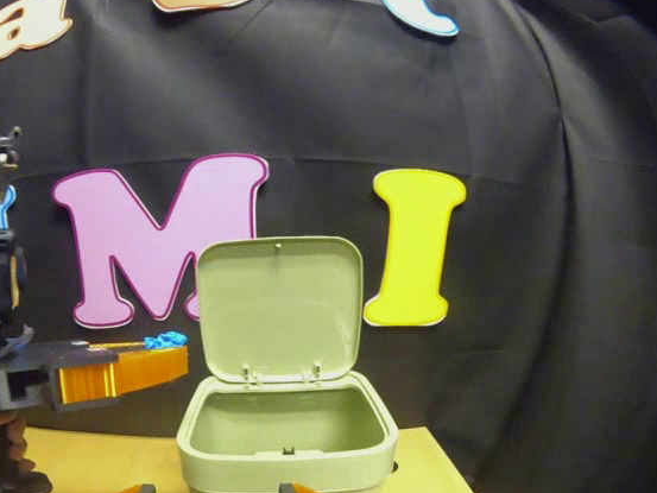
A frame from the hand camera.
So how far is the spot at (452, 302) from the spot at (199, 270)?
[A] 858 millimeters [B] 459 millimeters
-> [B] 459 millimeters
Pick the farther one: the spot at (54, 334) or the spot at (302, 266).
[A] the spot at (302, 266) [B] the spot at (54, 334)
-> [B] the spot at (54, 334)
What's the z-distance of the spot at (498, 362) from the camera?
[A] 1403 millimeters [B] 707 millimeters [C] 2784 millimeters [D] 5524 millimeters
-> [B] 707 millimeters
What's the depth of the wooden table @ (63, 476) in this frame?
[A] 449 millimeters [B] 319 millimeters
-> [A] 449 millimeters
Is the spot at (199, 270) in front of the spot at (446, 113), as seen from the camera?
[A] No [B] Yes
-> [B] Yes
distance from camera to the spot at (452, 302)?
[A] 670 millimeters [B] 949 millimeters [C] 1904 millimeters [D] 1344 millimeters
-> [A] 670 millimeters
depth of the spot at (469, 272)
[A] 3233 millimeters [B] 668 millimeters [C] 1470 millimeters
-> [B] 668 millimeters
